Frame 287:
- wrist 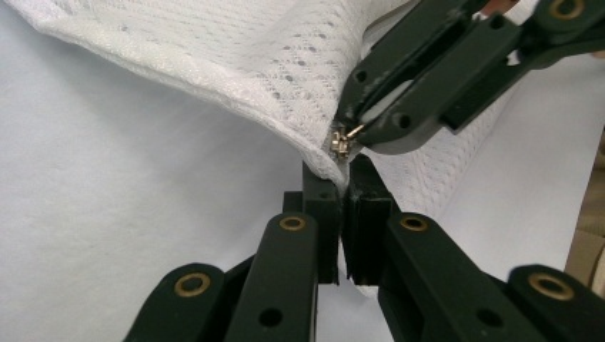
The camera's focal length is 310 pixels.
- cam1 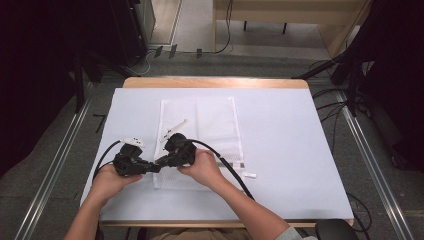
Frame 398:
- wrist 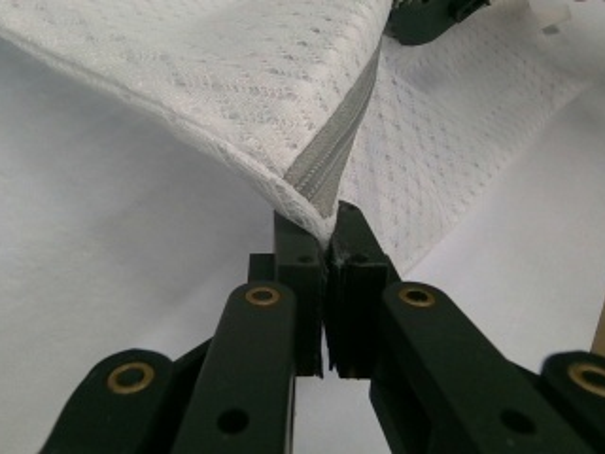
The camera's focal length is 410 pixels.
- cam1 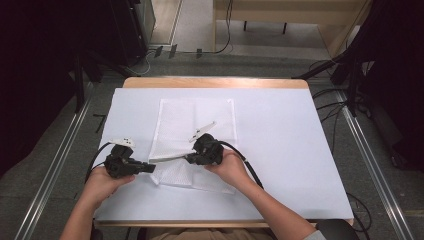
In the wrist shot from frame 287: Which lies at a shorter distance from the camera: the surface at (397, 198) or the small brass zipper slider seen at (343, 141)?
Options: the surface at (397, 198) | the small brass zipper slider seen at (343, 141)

the small brass zipper slider seen at (343, 141)

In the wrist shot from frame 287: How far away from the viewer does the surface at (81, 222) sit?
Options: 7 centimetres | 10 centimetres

10 centimetres

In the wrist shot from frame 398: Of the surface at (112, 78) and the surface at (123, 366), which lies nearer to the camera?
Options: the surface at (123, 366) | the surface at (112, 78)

the surface at (123, 366)

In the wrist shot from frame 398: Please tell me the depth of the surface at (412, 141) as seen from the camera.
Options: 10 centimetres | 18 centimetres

18 centimetres

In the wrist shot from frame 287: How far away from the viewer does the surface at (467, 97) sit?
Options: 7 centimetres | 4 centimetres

7 centimetres

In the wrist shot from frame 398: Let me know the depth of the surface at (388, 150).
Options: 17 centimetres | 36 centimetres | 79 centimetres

17 centimetres

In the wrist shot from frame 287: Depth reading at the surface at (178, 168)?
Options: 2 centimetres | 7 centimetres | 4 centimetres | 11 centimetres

11 centimetres

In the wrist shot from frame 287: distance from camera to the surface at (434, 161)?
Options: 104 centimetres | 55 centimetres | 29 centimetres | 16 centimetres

16 centimetres

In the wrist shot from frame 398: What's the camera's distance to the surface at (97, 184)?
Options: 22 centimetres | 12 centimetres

12 centimetres

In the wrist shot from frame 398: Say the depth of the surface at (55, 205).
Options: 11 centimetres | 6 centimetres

11 centimetres

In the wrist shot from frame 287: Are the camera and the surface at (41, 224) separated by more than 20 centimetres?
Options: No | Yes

No

